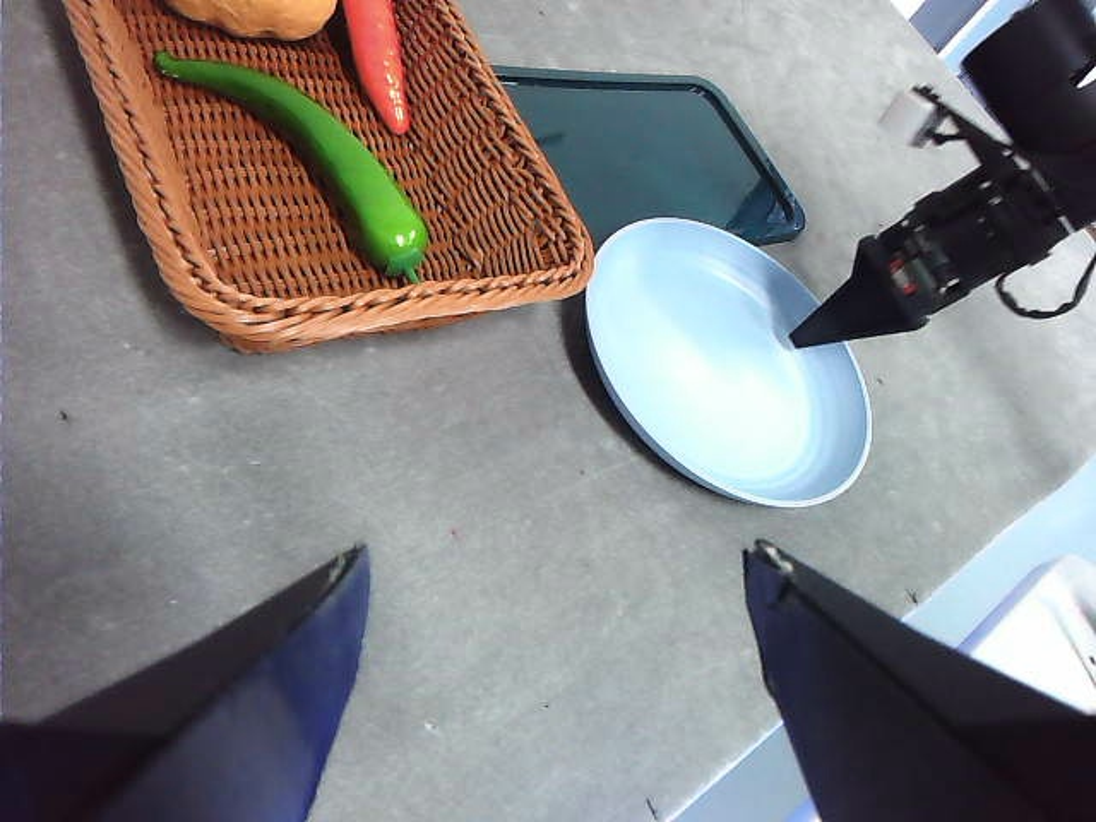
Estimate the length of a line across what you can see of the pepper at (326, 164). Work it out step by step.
True size ≈ 14.2 cm
Endpoints: (211, 60), (423, 252)
Size in pixels = sqrt((423 - 211)^2 + (252 - 60)^2) = 286 px
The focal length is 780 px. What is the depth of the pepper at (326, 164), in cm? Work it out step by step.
Depth = focal length * true size / size in pixels = 780 * 14.2 / 286 = 38.7 cm
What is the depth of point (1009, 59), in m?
0.366
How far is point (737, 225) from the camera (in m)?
0.562
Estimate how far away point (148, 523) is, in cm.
29.1
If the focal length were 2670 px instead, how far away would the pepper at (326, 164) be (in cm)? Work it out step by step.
Depth = focal length * true size / size in pixels = 2670 * 14.2 / 286 = 132.6 cm
